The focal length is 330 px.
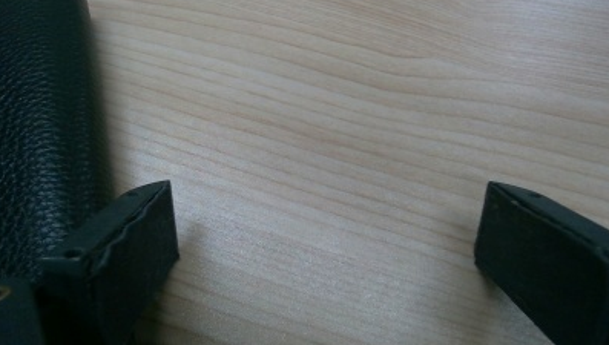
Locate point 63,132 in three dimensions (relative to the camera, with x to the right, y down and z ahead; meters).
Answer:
(-0.073, -0.012, 0.098)

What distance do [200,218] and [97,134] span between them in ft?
0.144

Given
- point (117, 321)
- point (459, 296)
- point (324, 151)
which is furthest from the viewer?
point (324, 151)

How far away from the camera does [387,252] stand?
0.320 ft

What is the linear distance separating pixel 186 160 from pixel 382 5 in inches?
4.28

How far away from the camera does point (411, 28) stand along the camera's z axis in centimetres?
14.1

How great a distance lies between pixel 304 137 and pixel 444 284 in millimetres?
62

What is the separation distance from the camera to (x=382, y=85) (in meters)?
0.127

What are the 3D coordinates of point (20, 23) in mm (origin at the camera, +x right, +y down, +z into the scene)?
(-101, -53, 115)

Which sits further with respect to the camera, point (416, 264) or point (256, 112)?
point (256, 112)

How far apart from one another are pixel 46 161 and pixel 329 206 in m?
0.083

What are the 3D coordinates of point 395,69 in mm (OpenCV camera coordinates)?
(35, -40, 130)

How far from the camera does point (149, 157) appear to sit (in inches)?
4.38

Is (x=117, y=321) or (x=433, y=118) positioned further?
(x=433, y=118)

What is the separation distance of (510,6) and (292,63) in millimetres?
102

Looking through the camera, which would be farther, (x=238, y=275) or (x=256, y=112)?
(x=256, y=112)

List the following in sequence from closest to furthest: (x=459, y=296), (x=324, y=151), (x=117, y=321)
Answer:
(x=117, y=321) < (x=459, y=296) < (x=324, y=151)

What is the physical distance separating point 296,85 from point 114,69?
0.238 feet

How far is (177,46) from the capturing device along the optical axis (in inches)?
5.32

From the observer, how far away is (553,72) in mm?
131

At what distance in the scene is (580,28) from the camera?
0.142 meters

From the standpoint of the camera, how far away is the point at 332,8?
5.79 inches

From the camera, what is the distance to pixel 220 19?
0.470 ft
